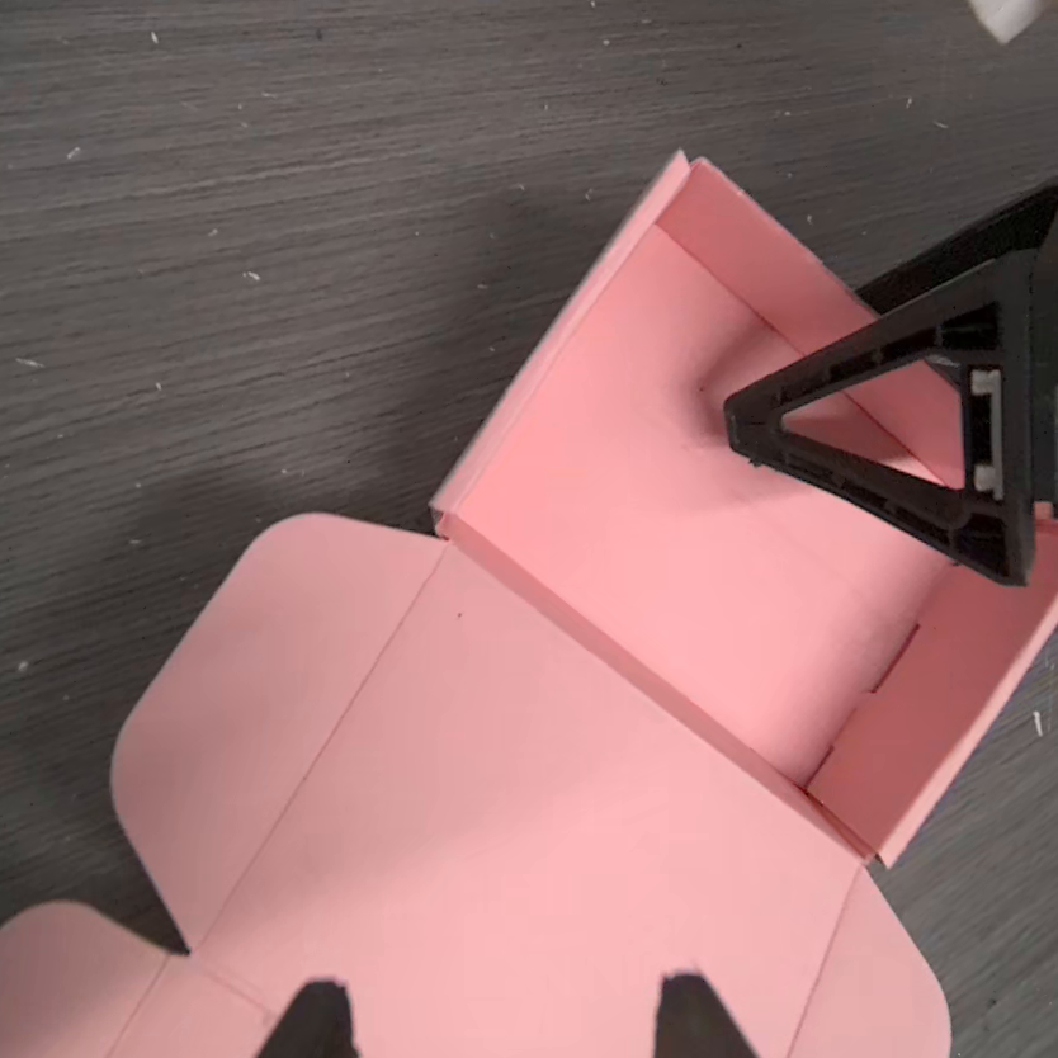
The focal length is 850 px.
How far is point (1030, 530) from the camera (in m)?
0.19
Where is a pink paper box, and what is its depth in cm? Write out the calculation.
Location: (528, 761)
Edge pixels: (229, 577), (948, 1024)
Apparent size = √((948 - 229)² + (1024 - 577)²) = 847 px
True size ≈ 20.7 cm
Depth = focal length · true size / apparent size = 850 · 20.7 / 847 = 20.8 cm
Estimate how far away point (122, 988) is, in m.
0.16
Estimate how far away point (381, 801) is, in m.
0.18
